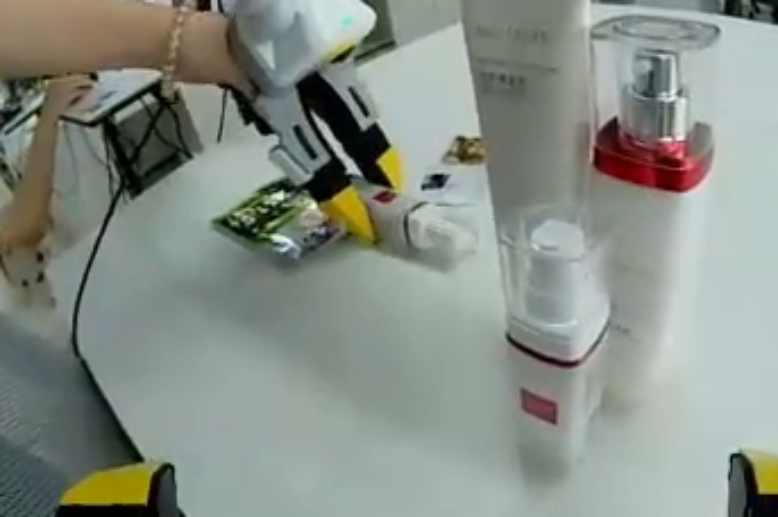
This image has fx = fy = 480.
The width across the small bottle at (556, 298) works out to 3 cm.
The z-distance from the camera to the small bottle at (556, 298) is 14 cm.
